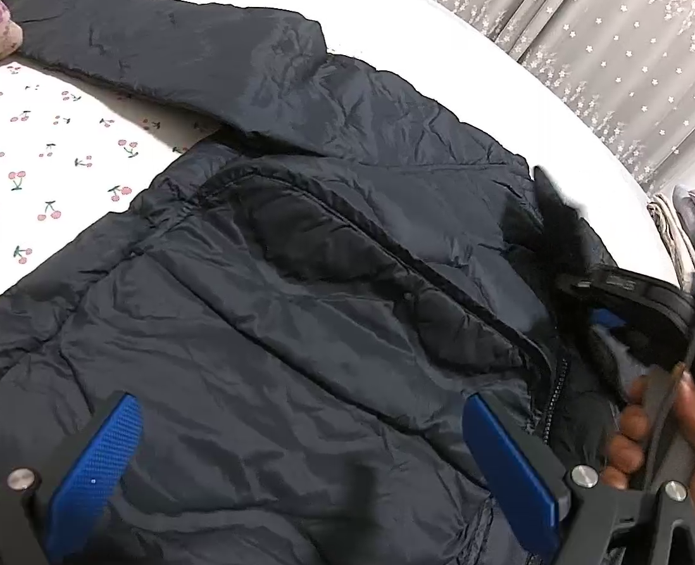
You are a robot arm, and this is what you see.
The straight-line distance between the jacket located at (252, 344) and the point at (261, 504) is 2.6 inches.
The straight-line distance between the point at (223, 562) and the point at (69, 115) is 10.7 inches.
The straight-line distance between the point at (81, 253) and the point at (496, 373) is 8.3 inches.
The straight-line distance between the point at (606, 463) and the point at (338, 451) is 5.8 inches.
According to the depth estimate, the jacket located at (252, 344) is 6.1 inches from the camera.
